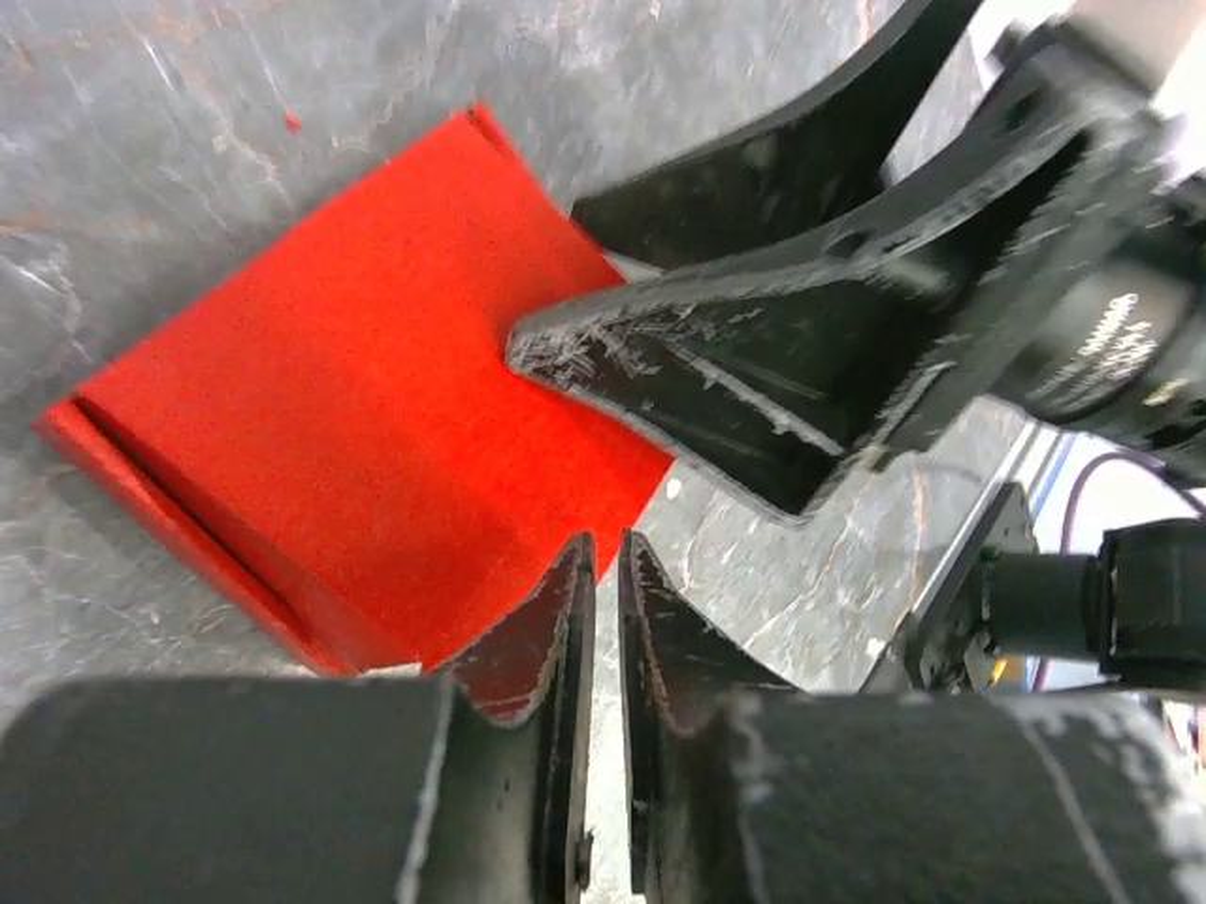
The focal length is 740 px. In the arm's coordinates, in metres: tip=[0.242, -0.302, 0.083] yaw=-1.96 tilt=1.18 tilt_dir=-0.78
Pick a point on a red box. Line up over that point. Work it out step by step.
Red box: pixel (325, 434)
Where the gripper would land: (420, 556)
Gap right in the picture ≈ -0.044 m
Gap up in the picture ≈ 0.023 m
Picture right, in the arm's axes = (cos(yaw), sin(yaw)) = (cos(-1.96), sin(-1.96)) = (-0.379, -0.925)
Picture up, in the arm's axes = (-sin(yaw), cos(yaw)) = (0.925, -0.379)
Move = gap right × picture right + gap up × picture up = -0.044 × (-0.379, -0.925) + 0.023 × (0.925, -0.379) = (0.038, 0.032) m
Goal = tip + move = (0.242, -0.302) + (0.038, 0.032) = (0.280, -0.270) m
Distance to move = √(0.038² + 0.032²) = 0.050 m
Lined up before the move (within 0.02 m)? 0.050 ≥ 0.02, so no
